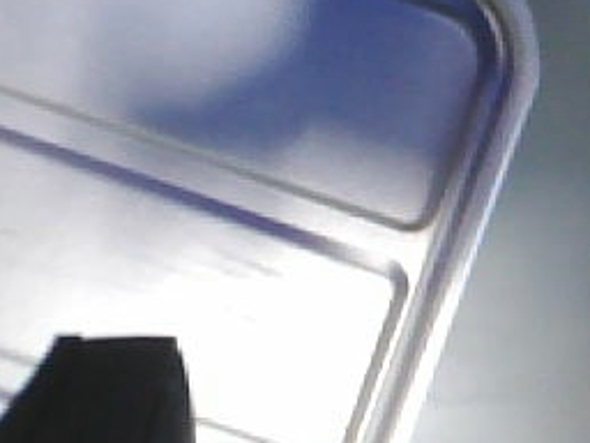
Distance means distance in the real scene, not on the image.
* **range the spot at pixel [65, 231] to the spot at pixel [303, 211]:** 3.5 cm
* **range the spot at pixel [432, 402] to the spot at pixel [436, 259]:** 3.1 cm
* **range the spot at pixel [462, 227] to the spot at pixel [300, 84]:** 3.1 cm
